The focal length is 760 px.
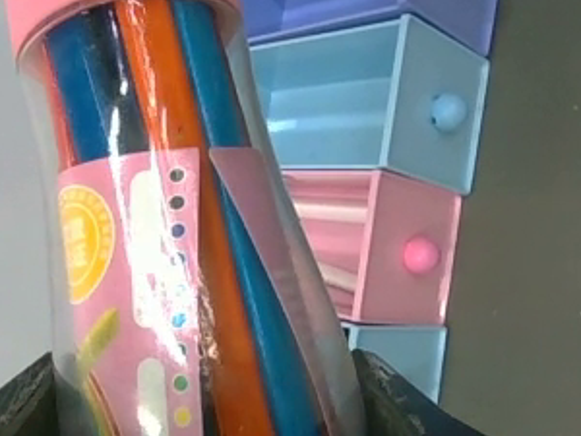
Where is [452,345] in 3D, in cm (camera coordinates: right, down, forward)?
(8.6, 7.0, 41.7)

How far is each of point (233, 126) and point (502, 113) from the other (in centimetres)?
32.2

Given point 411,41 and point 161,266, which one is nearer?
point 161,266

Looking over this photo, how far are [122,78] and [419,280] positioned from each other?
0.992 feet

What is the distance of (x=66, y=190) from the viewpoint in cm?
12.0

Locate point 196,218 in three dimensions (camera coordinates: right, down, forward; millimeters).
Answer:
(-14, 0, 113)

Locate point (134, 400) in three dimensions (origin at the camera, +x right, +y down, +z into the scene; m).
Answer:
(-0.023, 0.026, 0.107)

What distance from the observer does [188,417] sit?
106mm

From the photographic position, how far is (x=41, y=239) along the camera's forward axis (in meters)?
0.685

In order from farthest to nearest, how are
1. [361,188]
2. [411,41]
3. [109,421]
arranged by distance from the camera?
1. [361,188]
2. [411,41]
3. [109,421]

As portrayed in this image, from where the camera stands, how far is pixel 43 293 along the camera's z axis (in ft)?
2.253

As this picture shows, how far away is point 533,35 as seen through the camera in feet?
1.353

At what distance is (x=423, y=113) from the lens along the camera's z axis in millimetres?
390

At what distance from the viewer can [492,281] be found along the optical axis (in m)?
0.406

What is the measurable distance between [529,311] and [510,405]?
0.160 feet

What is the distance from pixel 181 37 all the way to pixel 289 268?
41 millimetres

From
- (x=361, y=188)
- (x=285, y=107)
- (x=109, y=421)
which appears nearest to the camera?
(x=109, y=421)

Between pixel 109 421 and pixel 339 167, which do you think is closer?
pixel 109 421

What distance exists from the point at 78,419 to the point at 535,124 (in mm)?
340

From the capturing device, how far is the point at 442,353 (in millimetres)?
416

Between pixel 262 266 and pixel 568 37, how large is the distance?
33.1 centimetres

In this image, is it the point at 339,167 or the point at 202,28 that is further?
the point at 339,167

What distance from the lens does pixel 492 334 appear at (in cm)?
40.1
